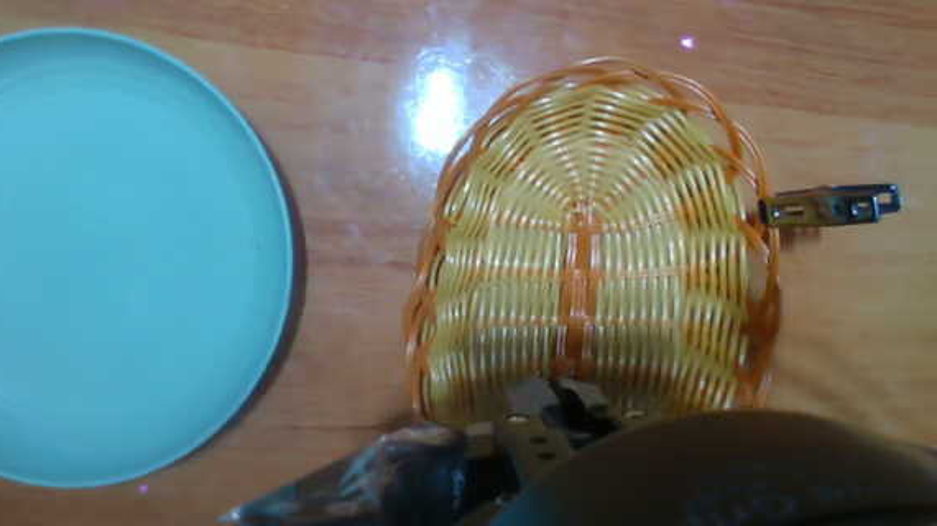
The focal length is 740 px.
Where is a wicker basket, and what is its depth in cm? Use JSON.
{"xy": [595, 239], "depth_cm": 33.3}
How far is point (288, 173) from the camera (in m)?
0.35
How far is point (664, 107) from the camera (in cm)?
30.8
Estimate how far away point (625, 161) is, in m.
0.33
